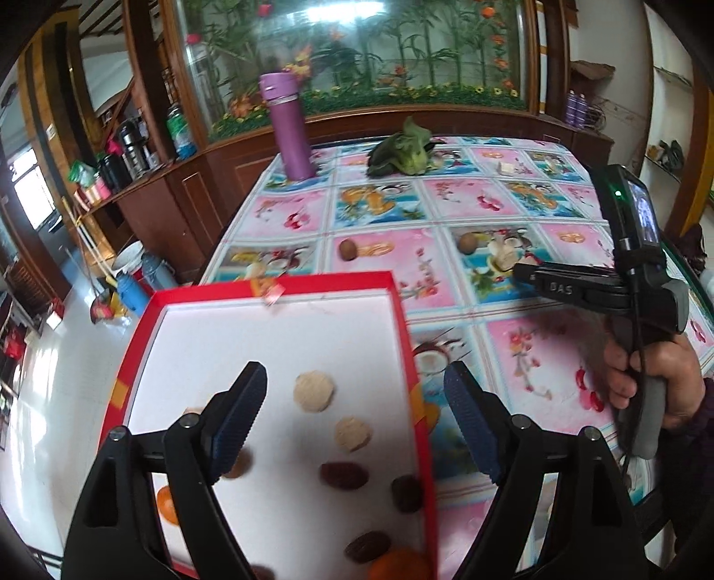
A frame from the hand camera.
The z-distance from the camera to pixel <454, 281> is 10.5 inches.
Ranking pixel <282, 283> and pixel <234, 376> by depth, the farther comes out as pixel <282, 283>.
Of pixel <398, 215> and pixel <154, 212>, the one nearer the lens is pixel <398, 215>.
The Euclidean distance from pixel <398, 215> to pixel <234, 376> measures 11.1 inches.
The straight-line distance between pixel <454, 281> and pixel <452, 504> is 8.1 inches.
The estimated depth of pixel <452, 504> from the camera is 5.2 inches.
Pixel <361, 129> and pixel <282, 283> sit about 45.4 inches from each other.
